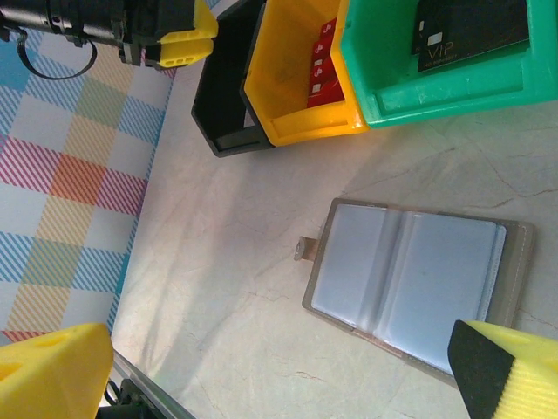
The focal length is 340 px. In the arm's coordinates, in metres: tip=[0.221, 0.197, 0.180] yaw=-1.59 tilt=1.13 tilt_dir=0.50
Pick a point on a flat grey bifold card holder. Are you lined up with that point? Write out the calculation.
Flat grey bifold card holder: at (414, 284)
Going straight down, the gripper lands at: (492, 355)
Gap right in the picture ≈ -0.034 m
Gap up in the picture ≈ 0.046 m
Picture right, in the arm's axes = (cos(yaw), sin(yaw)) = (cos(-1.59), sin(-1.59)) = (-0.019, -1.000)
Picture up, in the arm's axes = (-sin(yaw), cos(yaw)) = (1.000, -0.019)
Move = gap right × picture right + gap up × picture up = -0.034 × (-0.019, -1.000) + 0.046 × (1.000, -0.019) = (0.047, 0.033) m
New position = tip + move = (0.221, 0.197) + (0.047, 0.033) = (0.268, 0.230) m
Length of the move = √(0.047² + 0.033²) = 0.057 m
Lined up (within 0.02 m)? 0.057 ≥ 0.02, so no
